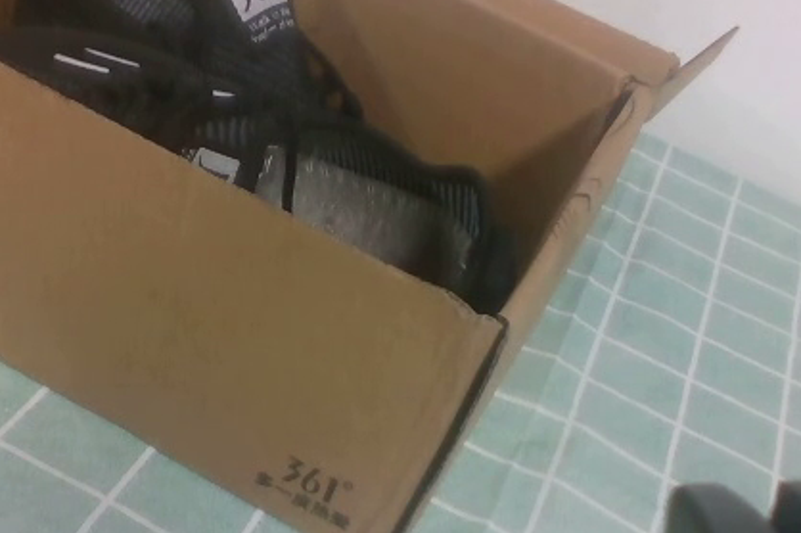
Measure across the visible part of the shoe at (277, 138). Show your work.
Physical size ≈ 20.6 cm
Edges: (62, 29), (514, 260)
Size in pixels = sqrt((514 - 62)^2 + (260 - 29)^2) = 508 px
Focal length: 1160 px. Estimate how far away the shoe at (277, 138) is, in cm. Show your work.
Depth = focal length * physical size / size in pixels = 1160 * 20.6 / 508 = 47.0 cm
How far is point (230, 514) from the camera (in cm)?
43.4
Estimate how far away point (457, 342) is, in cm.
35.4
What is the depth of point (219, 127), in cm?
46.1
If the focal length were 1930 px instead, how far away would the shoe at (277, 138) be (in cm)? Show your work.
Depth = focal length * physical size / size in pixels = 1930 * 20.6 / 508 = 78.3 cm
